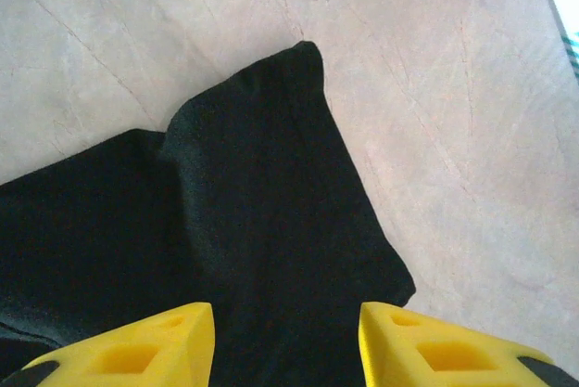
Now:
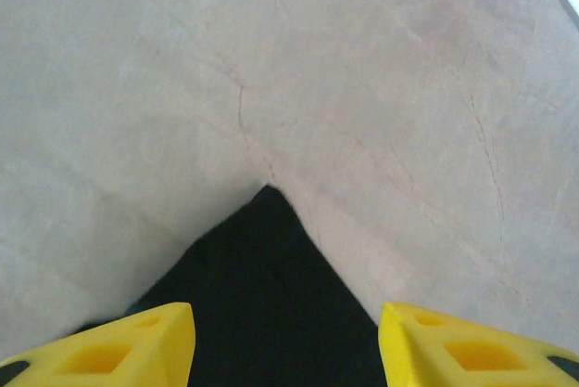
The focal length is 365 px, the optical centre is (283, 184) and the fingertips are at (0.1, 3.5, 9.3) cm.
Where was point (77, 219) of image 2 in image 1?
[138, 31]
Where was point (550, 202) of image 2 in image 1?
[507, 131]
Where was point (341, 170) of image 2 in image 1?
[356, 53]
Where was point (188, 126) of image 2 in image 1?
out of view
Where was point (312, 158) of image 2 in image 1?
[335, 36]
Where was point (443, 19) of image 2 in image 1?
out of view
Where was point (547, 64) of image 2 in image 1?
[518, 12]
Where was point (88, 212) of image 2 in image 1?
[149, 27]
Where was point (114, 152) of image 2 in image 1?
out of view
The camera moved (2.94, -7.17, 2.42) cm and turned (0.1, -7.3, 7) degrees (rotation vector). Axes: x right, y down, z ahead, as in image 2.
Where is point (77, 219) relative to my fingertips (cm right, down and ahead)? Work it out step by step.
Match in image 1: (138, 31)
Lens distortion: small
Corrected for the turn = (138, 31) rotated by (-0.1, 7.3, -7) degrees = (173, 54)
Shift in y = 54 − 219 = -165 px
Pixels from centre = 54 − 184 = -130 px
Depth = (focal length × move down − pixels from centre × move ahead) / shift = (365 × (-7.17) − (-130) × 2.42) / (-165) = (-2617.05 − (-314.6)) / (-165) = -2302.45 / (-165) = 14.0 cm
Right of the camera = (x − centre x) × depth / focal length = (77 − 283) × 14.0 / 365 = -7.9 cm
Down from the camera = (y − centre y) × depth / focal length = (219 − 184) × 14.0 / 365 = 1.3 cm
From the fingertips = (right, down, depth) − fingertips = (-7.9, 1.3, 14.0) − (0.1, 3.5, 9.3) = (-8.0, -2.2, 4.7) cm
Between the fingers? no
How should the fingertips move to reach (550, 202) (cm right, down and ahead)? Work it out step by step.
Match in image 1: (507, 131)
Lens distortion: small
Corrected for the turn = (507, 131) rotated by (-0.1, 7.3, -7) degrees = (567, 94)
Shift in y = 94 − 202 = -108 px
Pixels from centre = 94 − 184 = -90 px
Depth = (focal length × move down − pixels from centre × move ahead) / shift = (365 × (-7.17) − (-90) × 2.42) / (-108) = (-2617.05 − (-217.8)) / (-108) = -2399.25 / (-108) = 22.2 cm
Right of the camera ≈ 16.5 cm
Down from the camera ≈ 1.2 cm
From the fingertips = (right, down, depth) − fingertips = (16.5, 1.2, 22.2) − (0.1, 3.5, 9.3) = (16.4, -2.3, 12.9) cm
Between the fingers? no
